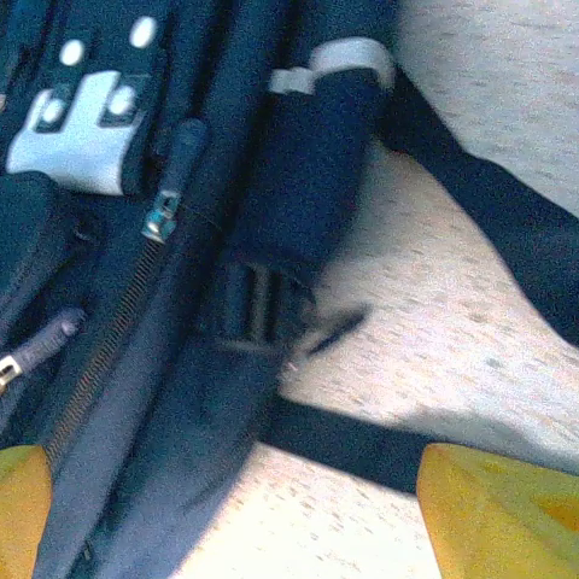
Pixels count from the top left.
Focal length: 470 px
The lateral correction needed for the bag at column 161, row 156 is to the left.
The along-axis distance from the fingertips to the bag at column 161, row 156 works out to 0.120 m.
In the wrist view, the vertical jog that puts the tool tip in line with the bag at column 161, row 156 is 0.039 m up.
